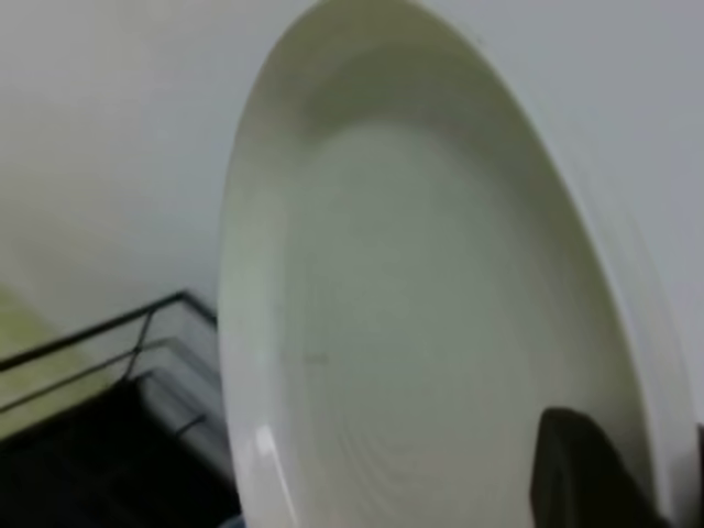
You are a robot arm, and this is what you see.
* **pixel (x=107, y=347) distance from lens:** 610 millimeters
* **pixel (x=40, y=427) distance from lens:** 578 millimeters
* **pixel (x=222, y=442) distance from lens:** 607 millimeters
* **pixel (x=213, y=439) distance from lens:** 611 millimeters
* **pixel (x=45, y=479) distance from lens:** 540 millimeters
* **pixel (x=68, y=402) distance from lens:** 609 millimeters
